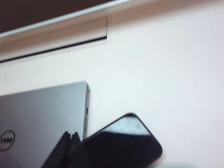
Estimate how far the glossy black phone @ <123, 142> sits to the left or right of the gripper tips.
0.058m to the right
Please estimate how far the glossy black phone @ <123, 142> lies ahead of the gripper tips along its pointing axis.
roughly 0.132m
